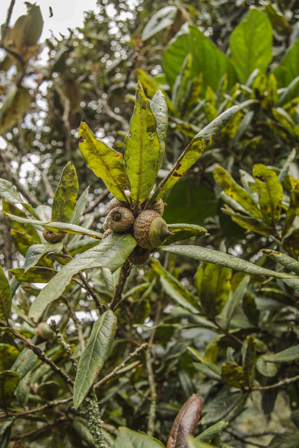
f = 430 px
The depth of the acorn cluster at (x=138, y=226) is 0.271 m.
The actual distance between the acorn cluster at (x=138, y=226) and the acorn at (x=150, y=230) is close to 0.010 m.
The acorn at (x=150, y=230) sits 0.265 m from the camera.
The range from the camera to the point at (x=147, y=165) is 0.271 m.
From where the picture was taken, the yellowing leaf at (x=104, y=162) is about 0.269 m away.
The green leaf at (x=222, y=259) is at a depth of 0.266 m.
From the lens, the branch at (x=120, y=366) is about 0.337 m away.
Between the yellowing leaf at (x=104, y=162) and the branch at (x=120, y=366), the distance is 0.165 m.
